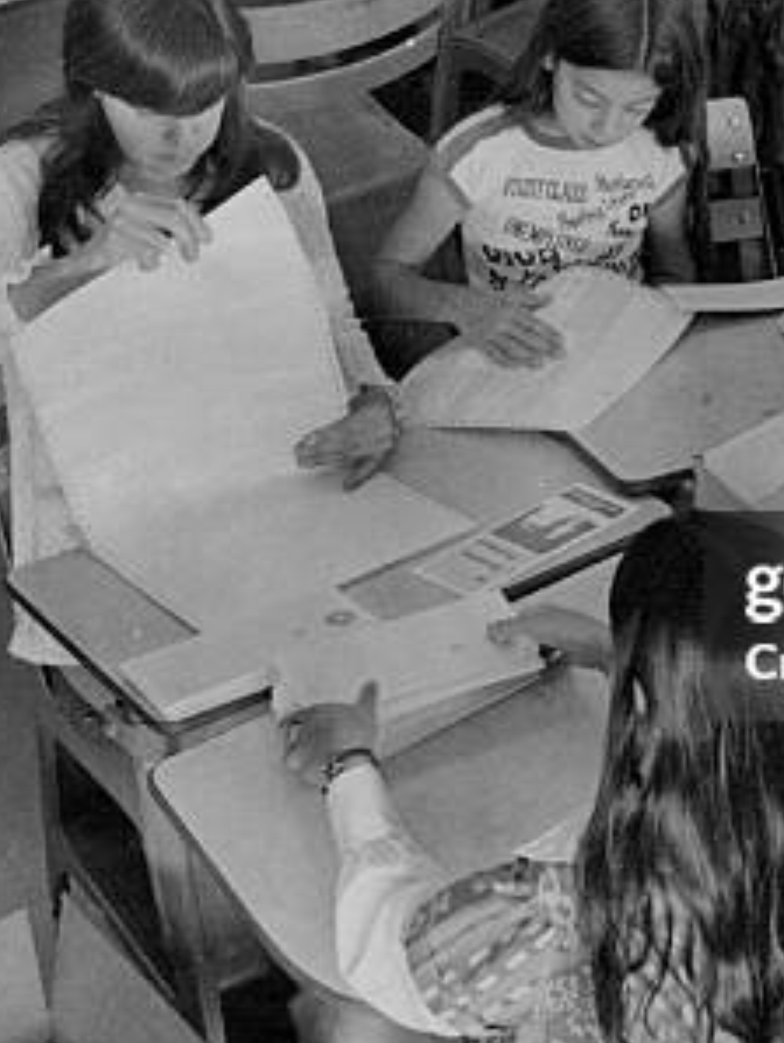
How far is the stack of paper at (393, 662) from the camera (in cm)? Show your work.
Endpoints: (270, 694), (543, 660)
Physical size ≈ 22.1 cm
Size in the image = √((543 - 270)² + (694 - 660)²) = 275 px
Focal length ≈ 2710 px
Depth = focal length · physical size / size in the image = 2710 · 22.1 / 275 = 217.8 cm
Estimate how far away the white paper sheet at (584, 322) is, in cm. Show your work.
Endpoints: (444, 430), (677, 287)
Physical size ≈ 26.1 cm
Size in the image = √((677 - 444)² + (430 - 287)²) = 273 px
Depth = focal length · physical size / size in the image = 2710 · 26.1 / 273 = 259.1 cm
